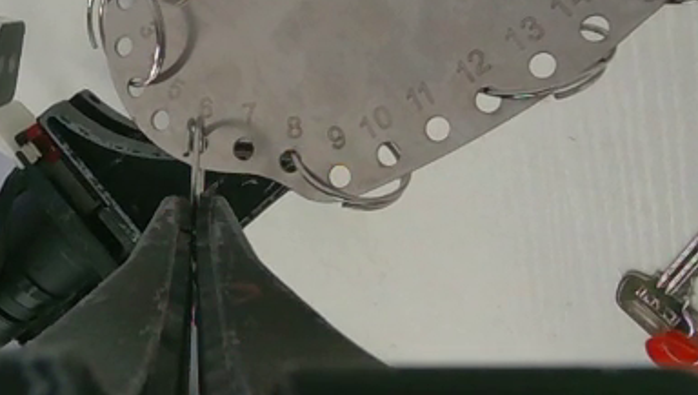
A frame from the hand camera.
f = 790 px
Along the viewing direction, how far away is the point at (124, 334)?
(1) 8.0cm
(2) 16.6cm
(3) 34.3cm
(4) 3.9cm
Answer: 1
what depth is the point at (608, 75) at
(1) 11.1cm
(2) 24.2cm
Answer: 2
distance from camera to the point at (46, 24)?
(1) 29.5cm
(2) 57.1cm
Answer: 2
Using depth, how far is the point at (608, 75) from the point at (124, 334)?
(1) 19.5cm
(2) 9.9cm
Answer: 1
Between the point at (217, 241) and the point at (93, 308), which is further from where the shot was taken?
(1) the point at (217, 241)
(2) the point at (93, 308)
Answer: 1
